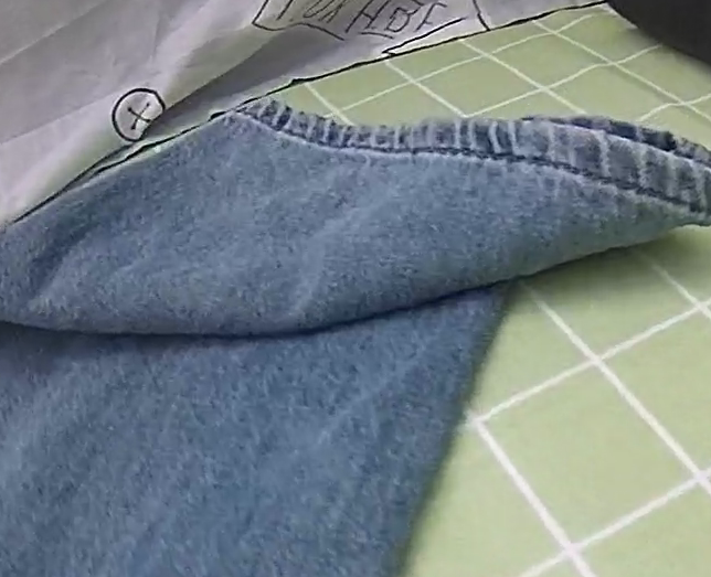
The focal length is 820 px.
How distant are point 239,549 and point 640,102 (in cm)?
23.3

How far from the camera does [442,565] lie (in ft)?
0.576

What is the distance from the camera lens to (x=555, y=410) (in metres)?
0.202

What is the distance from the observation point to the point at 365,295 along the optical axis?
0.232 meters

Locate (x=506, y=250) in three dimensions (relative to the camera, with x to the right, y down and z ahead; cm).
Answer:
(4.2, -1.1, 22.8)

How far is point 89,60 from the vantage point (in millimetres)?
358

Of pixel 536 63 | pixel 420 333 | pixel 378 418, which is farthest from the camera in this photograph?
pixel 536 63

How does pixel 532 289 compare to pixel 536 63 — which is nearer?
pixel 532 289

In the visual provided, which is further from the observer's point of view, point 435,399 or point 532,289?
point 532,289

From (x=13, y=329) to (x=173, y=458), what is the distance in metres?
0.113

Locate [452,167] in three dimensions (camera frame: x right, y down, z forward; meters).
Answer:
(0.028, -0.036, 0.240)

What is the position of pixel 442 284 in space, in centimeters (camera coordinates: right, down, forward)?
(2.4, -0.2, 23.3)

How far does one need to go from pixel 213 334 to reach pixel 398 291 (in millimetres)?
56

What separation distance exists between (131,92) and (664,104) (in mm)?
226

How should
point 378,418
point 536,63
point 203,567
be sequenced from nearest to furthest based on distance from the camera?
point 203,567 < point 378,418 < point 536,63

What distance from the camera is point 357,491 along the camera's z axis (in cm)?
18.6

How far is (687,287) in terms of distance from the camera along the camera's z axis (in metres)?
0.225

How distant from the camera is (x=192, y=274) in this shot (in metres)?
0.243

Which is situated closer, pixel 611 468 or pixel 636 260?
pixel 611 468

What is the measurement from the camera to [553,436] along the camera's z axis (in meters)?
0.196

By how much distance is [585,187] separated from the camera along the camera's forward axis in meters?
0.218

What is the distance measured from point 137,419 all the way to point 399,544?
7.6 centimetres
